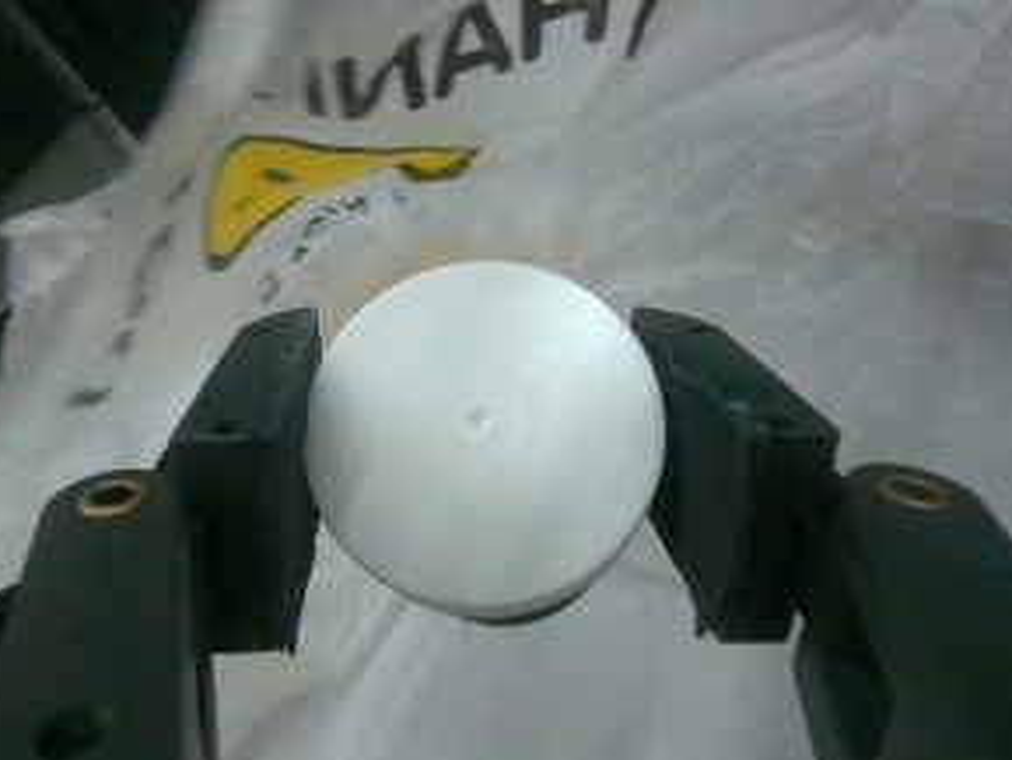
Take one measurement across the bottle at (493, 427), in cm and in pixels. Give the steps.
Physical size ~ 4.5 cm
Endpoints: (359, 562), (612, 310)
Size in the image = sqrt((612 - 359)**2 + (562 - 310)**2) = 357 px
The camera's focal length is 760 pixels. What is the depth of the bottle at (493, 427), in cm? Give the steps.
Distance from the camera = focal length * physical size / size in the image = 760 * 4.5 / 357 = 9.6 cm
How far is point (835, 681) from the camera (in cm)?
7.4
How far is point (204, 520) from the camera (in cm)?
7.9
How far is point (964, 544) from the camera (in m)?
0.067
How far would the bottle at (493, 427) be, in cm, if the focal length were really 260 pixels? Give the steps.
Distance from the camera = focal length * physical size / size in the image = 260 * 4.5 / 357 = 3.3 cm
